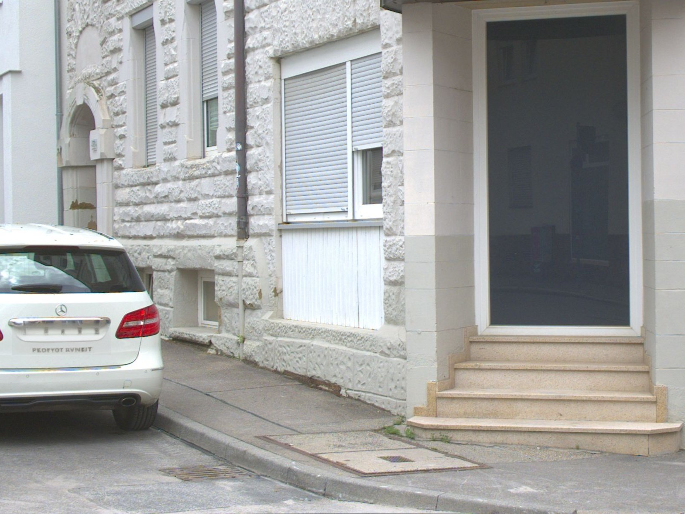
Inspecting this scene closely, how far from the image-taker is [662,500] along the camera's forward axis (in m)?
8.56

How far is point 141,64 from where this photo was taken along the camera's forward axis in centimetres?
1813

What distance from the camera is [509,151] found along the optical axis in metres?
10.9

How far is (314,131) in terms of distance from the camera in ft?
43.5

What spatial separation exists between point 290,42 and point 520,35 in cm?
307

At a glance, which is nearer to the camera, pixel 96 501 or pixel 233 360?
pixel 96 501

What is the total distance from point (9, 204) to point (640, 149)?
54.9 ft

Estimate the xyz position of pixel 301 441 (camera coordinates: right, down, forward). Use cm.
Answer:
(-29, 128, 1030)

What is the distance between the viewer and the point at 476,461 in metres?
9.56

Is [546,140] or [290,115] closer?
[546,140]

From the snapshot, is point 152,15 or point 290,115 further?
point 152,15

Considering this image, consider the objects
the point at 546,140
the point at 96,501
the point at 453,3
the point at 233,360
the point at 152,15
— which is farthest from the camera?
the point at 152,15

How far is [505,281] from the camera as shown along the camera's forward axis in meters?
11.0

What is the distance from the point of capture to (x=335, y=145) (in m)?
12.9

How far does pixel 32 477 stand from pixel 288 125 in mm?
5142

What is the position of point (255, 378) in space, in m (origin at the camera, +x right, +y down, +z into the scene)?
(-0.80, 1.10, 13.47)

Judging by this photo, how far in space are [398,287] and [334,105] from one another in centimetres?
220

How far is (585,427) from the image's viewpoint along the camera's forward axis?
10.2m

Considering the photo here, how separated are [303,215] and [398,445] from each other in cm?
375

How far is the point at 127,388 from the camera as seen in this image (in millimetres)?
10472

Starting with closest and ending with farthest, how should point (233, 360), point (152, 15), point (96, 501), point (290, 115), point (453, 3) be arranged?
point (96, 501) → point (453, 3) → point (290, 115) → point (233, 360) → point (152, 15)

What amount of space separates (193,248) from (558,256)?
6152mm

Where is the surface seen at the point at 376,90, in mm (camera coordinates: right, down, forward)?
(283, -1360, 12029)
